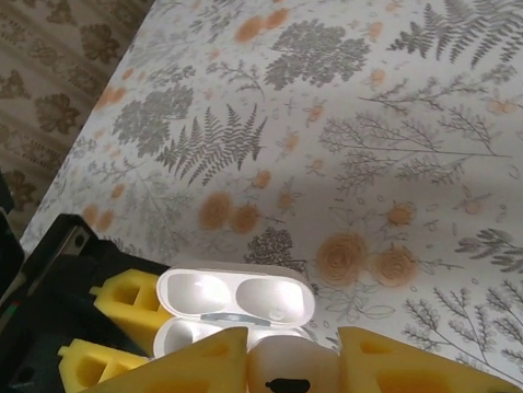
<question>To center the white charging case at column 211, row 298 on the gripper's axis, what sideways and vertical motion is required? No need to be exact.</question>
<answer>30 mm left; 35 mm down</answer>
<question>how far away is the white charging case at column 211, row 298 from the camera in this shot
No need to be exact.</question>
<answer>161 mm</answer>
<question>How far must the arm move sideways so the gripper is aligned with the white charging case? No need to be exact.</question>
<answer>30 mm left</answer>
